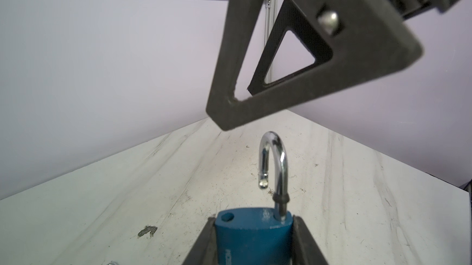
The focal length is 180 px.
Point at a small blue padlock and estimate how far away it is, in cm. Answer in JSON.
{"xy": [252, 230], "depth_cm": 8.4}
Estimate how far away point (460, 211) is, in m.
0.399
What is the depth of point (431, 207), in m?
0.403
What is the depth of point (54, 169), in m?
0.448
